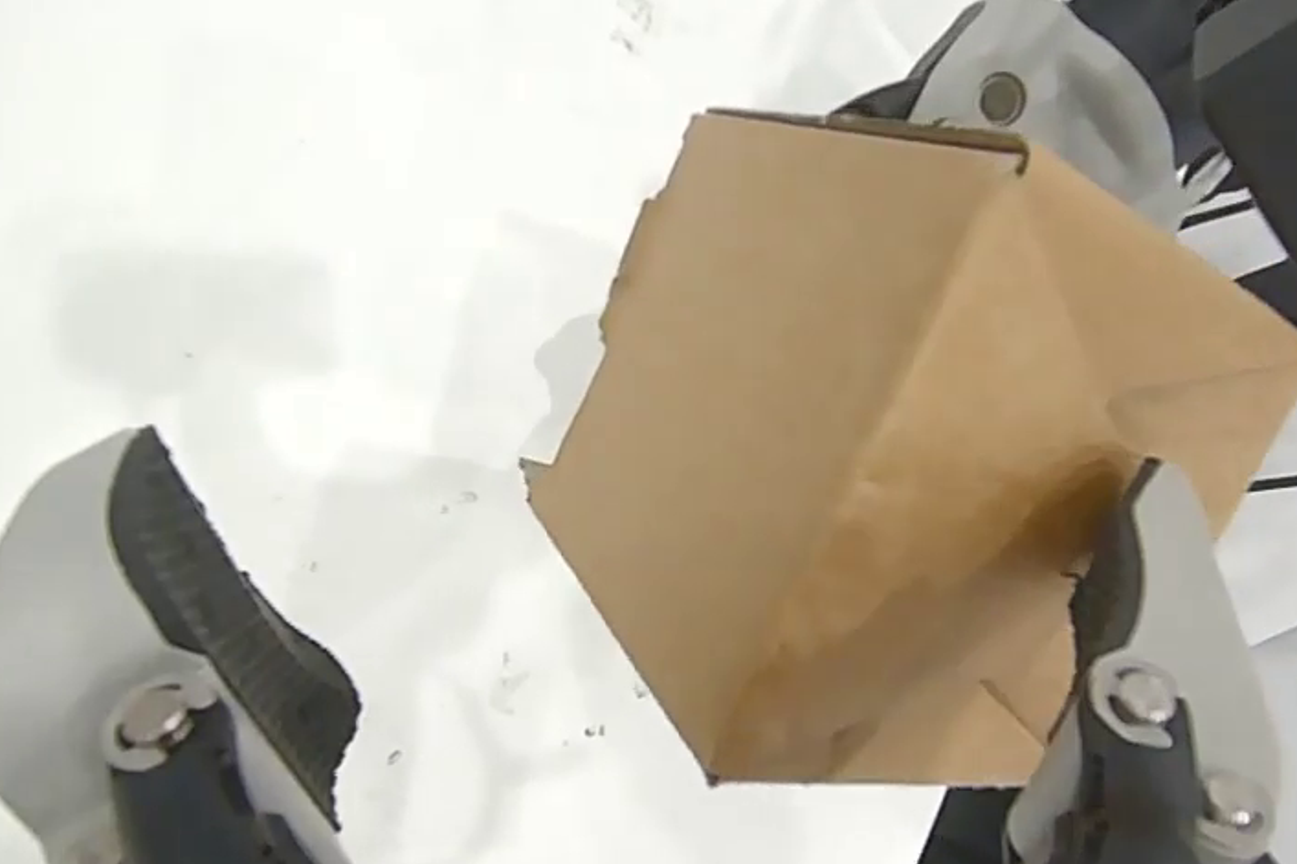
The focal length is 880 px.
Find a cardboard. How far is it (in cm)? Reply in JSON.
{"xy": [888, 373], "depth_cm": 10.3}
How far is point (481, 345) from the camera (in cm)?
29.3
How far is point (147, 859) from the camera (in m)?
0.07
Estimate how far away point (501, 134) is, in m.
0.30
